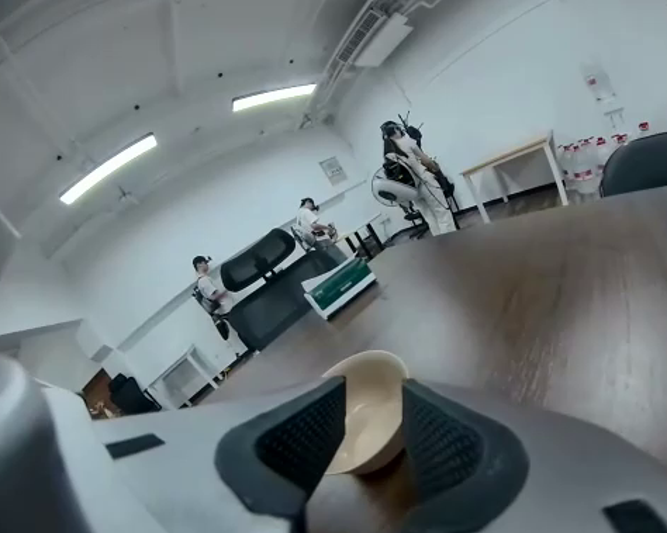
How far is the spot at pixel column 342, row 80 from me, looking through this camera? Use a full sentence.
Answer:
The distance from the camera to the spot at pixel column 342, row 80 comes out to 291 centimetres.
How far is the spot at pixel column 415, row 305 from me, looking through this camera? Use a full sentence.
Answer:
The distance from the camera to the spot at pixel column 415, row 305 comes out to 31 centimetres.
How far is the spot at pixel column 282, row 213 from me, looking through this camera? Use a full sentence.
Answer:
The distance from the camera to the spot at pixel column 282, row 213 comes out to 350 centimetres.
